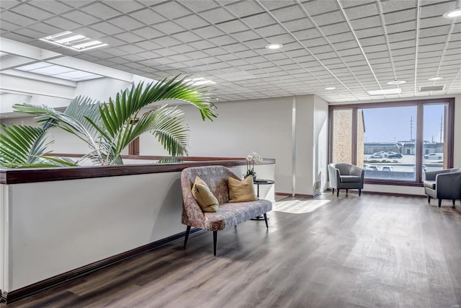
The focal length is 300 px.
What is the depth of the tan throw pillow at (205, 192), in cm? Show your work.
Opposite edges: (194, 179), (217, 211)
Actual size ≈ 40.8 cm
Apparent size = √((217 - 194)² + (211 - 179)²) = 39 px
Distance = focal length × actual size / apparent size = 300 × 40.8 / 39 = 313.8 cm
